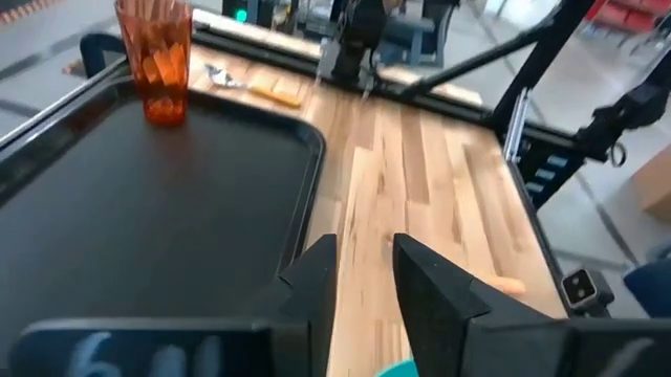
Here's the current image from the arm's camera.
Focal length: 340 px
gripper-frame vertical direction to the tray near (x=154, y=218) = down
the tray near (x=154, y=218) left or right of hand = left
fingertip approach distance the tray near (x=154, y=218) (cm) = 26.7
